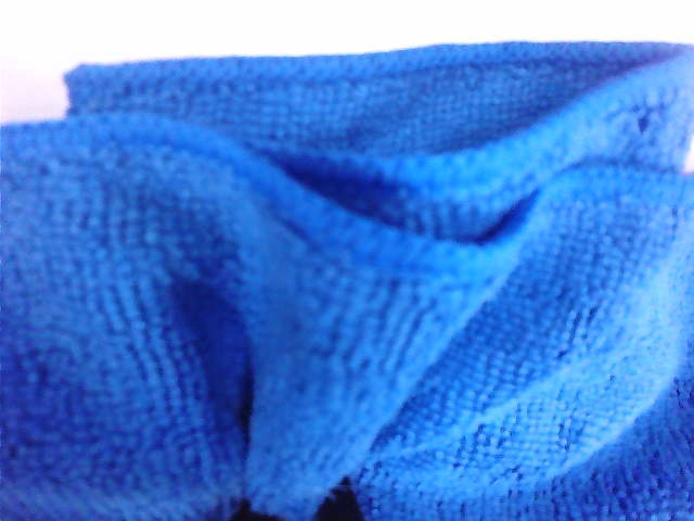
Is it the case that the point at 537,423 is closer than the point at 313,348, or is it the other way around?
the point at 313,348

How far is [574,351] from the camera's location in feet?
0.257

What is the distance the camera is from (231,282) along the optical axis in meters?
0.067

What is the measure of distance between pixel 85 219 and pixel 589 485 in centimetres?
9.6

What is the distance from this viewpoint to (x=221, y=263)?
0.066 metres

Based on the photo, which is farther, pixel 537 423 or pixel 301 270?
pixel 537 423

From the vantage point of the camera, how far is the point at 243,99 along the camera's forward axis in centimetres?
7.4

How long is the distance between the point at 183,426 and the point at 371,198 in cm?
4.3

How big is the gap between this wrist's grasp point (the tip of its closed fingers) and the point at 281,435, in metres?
0.028

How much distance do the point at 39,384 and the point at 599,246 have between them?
3.29 inches

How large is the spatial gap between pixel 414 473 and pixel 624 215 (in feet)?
0.174

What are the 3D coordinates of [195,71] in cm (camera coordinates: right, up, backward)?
(-2.4, 2.8, -7.4)

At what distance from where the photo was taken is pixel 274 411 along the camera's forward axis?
70 mm

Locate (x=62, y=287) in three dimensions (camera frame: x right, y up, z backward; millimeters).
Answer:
(-38, -4, -65)

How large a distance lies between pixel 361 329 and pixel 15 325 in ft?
0.152

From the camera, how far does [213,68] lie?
0.075m

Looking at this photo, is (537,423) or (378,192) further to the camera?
(537,423)

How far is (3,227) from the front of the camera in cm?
6.2

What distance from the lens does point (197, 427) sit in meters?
0.073

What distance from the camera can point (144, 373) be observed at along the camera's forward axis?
69mm

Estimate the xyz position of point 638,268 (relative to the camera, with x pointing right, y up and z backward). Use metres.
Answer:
(0.044, -0.002, -0.077)

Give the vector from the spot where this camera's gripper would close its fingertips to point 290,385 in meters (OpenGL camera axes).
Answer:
(0.000, 0.020, 0.029)

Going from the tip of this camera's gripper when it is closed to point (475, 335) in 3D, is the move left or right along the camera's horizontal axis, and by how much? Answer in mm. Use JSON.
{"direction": "right", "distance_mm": 28}

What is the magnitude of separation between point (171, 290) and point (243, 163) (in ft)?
0.069
